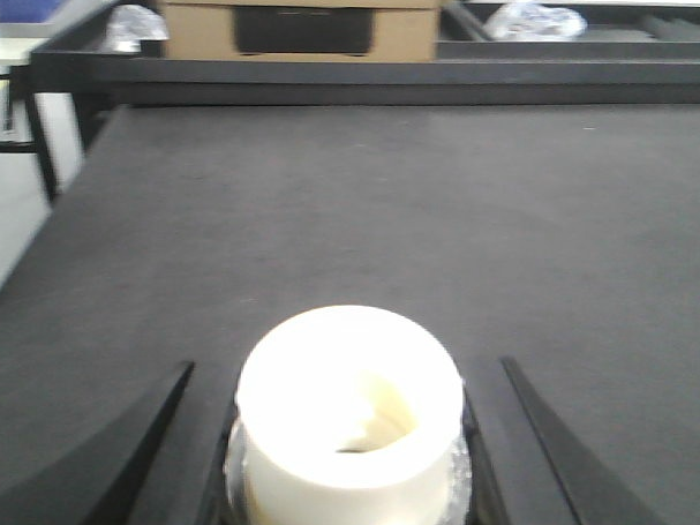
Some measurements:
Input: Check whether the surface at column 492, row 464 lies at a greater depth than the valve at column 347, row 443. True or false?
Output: False
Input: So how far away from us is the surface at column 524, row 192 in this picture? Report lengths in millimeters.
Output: That's 765 mm.
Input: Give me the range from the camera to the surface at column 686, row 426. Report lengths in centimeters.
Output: I'd estimate 45.3 cm.
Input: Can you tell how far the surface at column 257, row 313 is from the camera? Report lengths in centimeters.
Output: About 55.0 cm.
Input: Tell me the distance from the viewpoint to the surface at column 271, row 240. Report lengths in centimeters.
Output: Depth: 65.4 cm.
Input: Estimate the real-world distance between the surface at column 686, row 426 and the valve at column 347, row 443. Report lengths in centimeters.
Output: About 44.4 cm.
